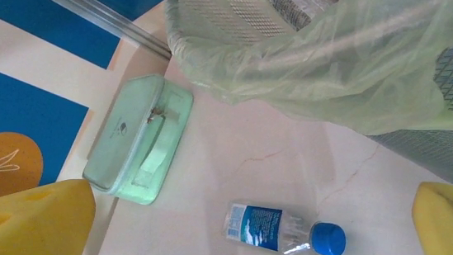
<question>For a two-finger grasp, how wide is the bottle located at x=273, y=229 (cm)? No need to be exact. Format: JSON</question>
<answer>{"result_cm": 4}</answer>
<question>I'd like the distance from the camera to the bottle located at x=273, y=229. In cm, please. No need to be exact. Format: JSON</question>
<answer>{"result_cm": 34}</answer>
